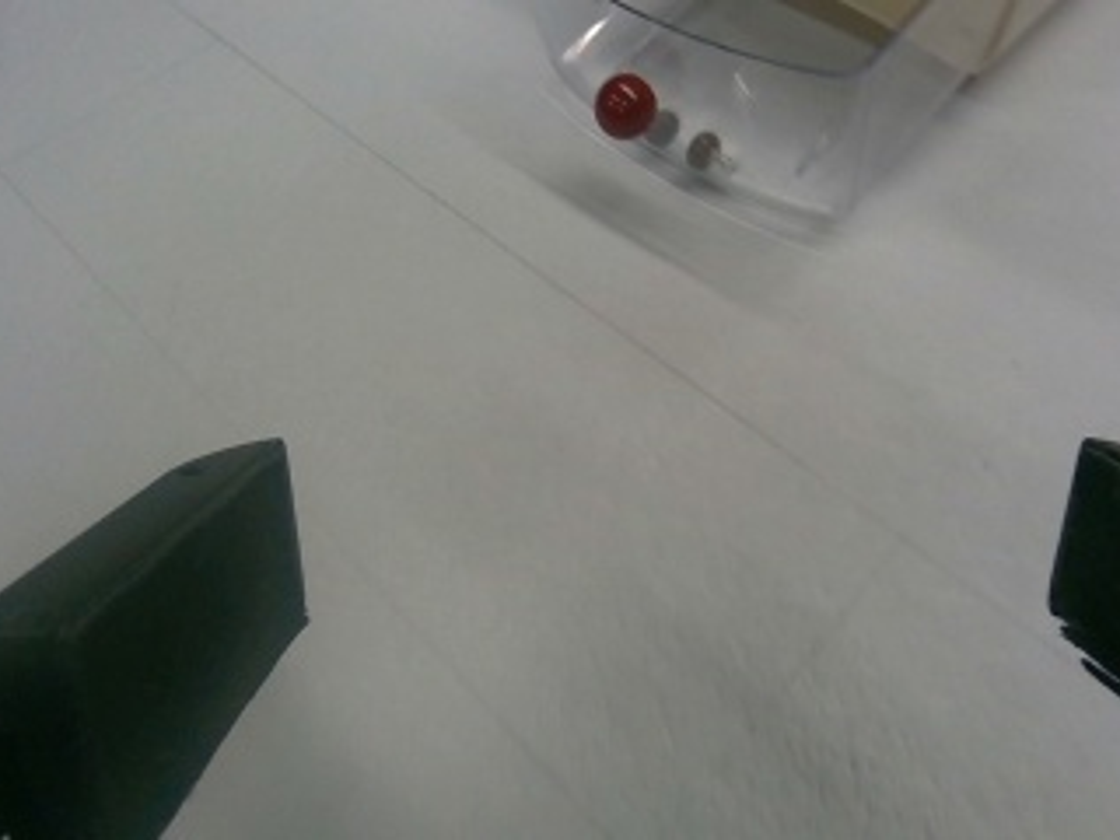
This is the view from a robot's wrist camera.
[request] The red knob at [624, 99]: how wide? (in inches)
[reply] 0.6 inches
